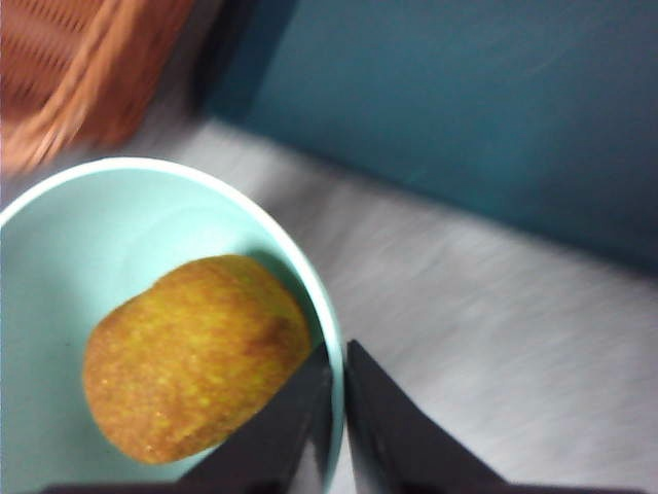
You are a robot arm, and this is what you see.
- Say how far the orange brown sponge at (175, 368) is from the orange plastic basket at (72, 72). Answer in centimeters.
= 13.5
